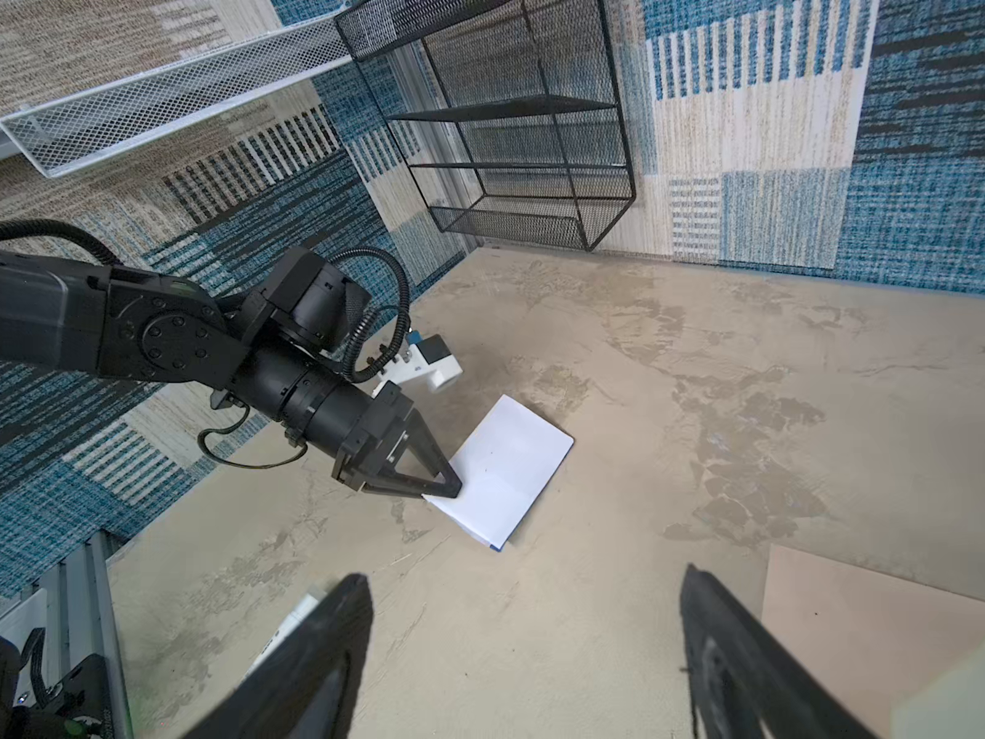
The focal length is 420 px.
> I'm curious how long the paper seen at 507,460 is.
12.6 centimeters
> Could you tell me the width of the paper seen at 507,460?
8.7 centimeters
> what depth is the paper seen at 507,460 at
40.3 centimeters
